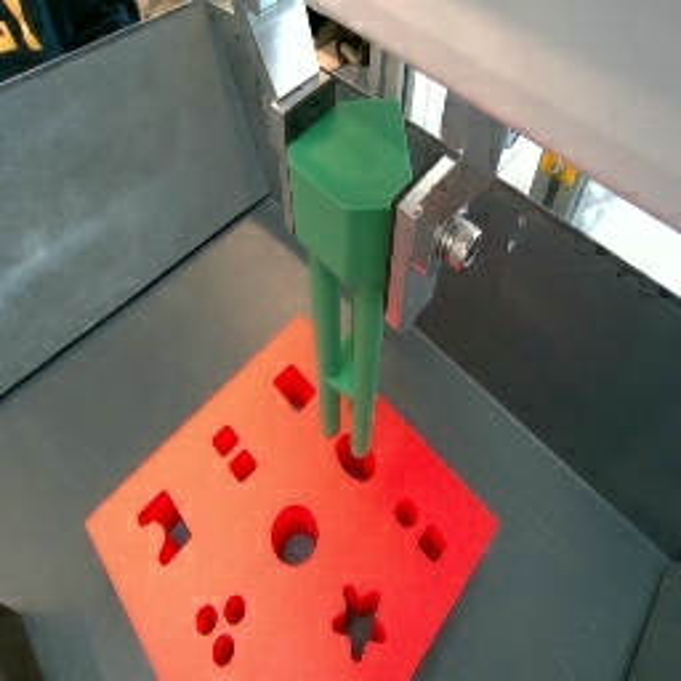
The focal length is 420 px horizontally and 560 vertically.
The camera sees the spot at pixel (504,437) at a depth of 16.0 inches.
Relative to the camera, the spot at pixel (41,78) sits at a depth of 17.6 inches.
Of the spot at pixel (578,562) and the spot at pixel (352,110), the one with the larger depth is the spot at pixel (578,562).
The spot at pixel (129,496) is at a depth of 12.9 inches.
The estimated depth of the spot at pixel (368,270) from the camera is 5.1 inches.
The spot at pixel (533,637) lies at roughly 12.8 inches from the camera.
